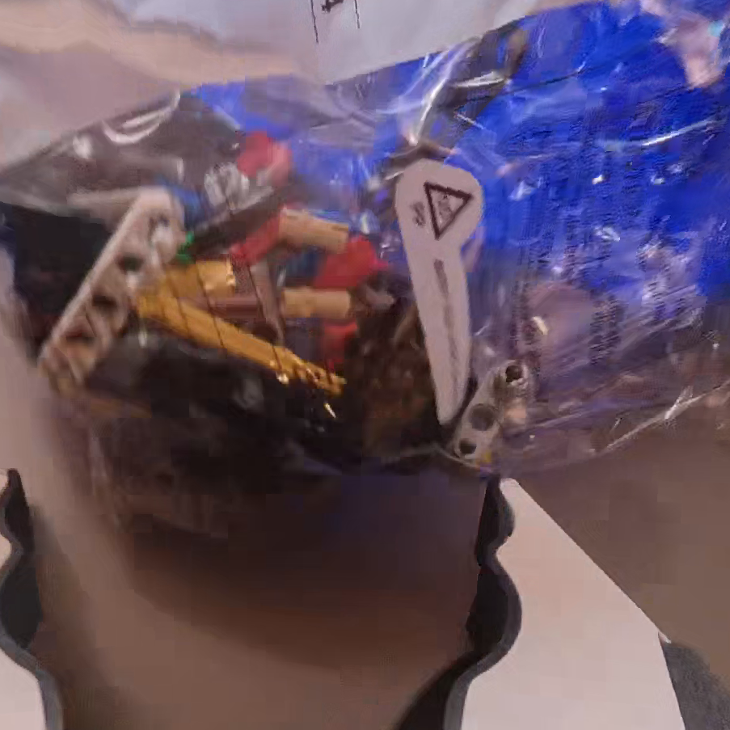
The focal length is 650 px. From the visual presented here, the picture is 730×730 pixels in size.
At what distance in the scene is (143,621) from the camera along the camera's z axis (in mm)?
134

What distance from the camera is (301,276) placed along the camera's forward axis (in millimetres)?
102

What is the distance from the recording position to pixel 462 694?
74 mm

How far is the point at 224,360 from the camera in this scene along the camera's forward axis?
0.329ft

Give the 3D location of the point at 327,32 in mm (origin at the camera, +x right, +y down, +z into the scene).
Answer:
(-7, -44, 107)

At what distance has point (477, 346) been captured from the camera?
0.378 ft

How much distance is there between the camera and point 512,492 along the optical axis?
0.406ft

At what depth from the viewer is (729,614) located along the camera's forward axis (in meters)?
0.190

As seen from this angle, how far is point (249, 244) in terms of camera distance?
10.0 cm

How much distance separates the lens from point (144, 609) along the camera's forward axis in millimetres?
135
